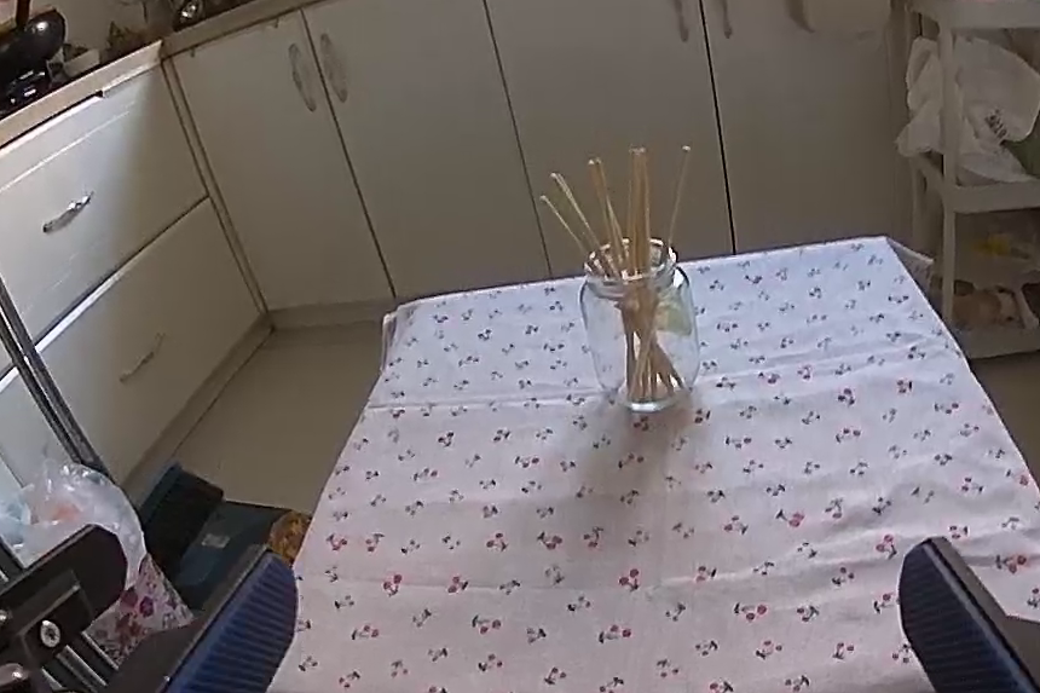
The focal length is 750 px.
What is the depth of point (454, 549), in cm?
49.4
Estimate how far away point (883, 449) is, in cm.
49.3
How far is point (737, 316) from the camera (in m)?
0.672
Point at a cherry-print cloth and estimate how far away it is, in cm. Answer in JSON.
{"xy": [556, 596], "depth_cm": 44.4}
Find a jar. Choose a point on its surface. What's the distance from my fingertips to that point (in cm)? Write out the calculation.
Where the fingertips would meet: pixel (604, 551), depth ~ 12.9 cm
Jar: pixel (643, 346), depth ~ 55.4 cm
Forward = object depth - fingertip depth = 55.4 - 12.9 = 42.5 cm
Right of the fingertips ~ 3.2 cm
Down from the fingertips ~ -3.6 cm
Straight-line distance = sqrt(forward**2 + right**2 + down**2) = sqrt(42.5**2 + 3.2**2 + (-3.6)**2) = 42.8 cm
